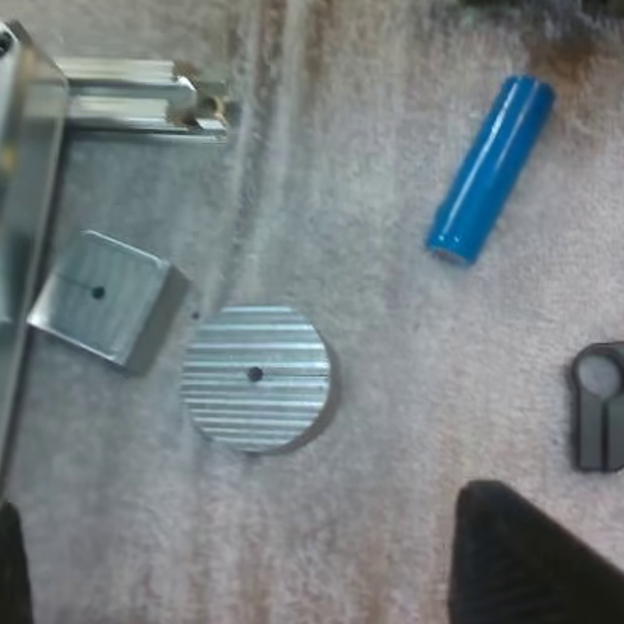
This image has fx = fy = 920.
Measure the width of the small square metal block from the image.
about 0.046 m
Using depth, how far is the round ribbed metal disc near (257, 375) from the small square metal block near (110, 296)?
about 0.059 m
